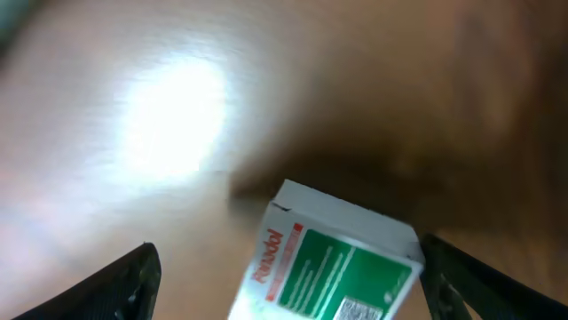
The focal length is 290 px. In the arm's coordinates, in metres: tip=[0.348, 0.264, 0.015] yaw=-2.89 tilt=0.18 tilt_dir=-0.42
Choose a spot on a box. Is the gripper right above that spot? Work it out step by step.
Box: pixel (334, 270)
Going straight down, the gripper lands at: (280, 264)
Offset right in the picture ≈ 0.017 m
Offset up in the picture ≈ 0.002 m
Picture right, in the arm's axes = (cos(yaw), sin(yaw)) = (cos(-2.89), sin(-2.89)) = (-0.969, -0.249)
Picture up, in the arm's axes = (-sin(yaw), cos(yaw)) = (0.249, -0.969)
Move = offset right * picture right + offset up * picture up = 0.017 * (-0.969, -0.249) + 0.002 * (0.249, -0.969) = (-0.016, -0.006) m
Target = tip + move = (0.348, 0.264) + (-0.016, -0.006) = (0.332, 0.258) m
Distance to move = sqrt((-0.016)^2 + (-0.006)^2) = 0.017 m
Lined up (within 0.02 m)? 0.017 < 0.02, so yes
